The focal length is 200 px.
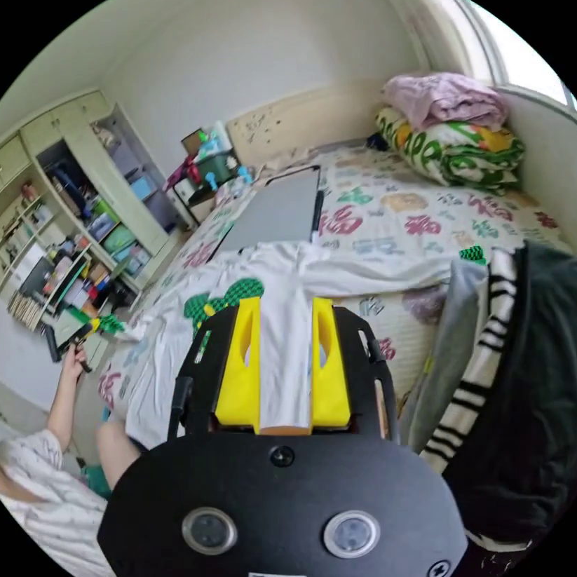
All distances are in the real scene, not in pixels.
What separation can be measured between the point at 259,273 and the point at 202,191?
4474 millimetres

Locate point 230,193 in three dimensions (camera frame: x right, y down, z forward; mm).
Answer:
(-1158, -1935, 3726)

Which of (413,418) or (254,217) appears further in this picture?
(254,217)

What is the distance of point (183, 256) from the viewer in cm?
239.7

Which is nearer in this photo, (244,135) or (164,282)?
(164,282)

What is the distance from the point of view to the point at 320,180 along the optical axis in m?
2.478

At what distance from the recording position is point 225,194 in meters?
3.800

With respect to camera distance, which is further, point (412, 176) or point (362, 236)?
point (412, 176)

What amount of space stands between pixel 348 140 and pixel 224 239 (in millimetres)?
3820

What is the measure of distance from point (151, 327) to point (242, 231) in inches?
53.12

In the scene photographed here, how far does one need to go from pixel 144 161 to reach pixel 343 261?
714.0cm

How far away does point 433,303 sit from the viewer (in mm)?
843

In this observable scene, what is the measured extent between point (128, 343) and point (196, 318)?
0.969 metres

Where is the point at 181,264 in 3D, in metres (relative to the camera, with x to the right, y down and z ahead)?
(-1.294, -0.315, 2.226)

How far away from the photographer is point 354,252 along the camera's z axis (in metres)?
1.289

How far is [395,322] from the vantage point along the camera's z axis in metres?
0.871

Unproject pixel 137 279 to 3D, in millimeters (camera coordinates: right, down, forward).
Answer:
(-4537, -389, 5004)

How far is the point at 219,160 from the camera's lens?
4216 millimetres

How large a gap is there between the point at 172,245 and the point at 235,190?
12.622ft

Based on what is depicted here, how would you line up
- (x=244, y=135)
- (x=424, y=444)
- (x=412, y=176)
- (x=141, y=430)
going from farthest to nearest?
(x=244, y=135)
(x=412, y=176)
(x=141, y=430)
(x=424, y=444)

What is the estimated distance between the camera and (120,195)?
4343 mm

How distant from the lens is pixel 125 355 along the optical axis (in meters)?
1.423

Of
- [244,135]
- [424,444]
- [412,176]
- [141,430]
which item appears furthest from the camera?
[244,135]
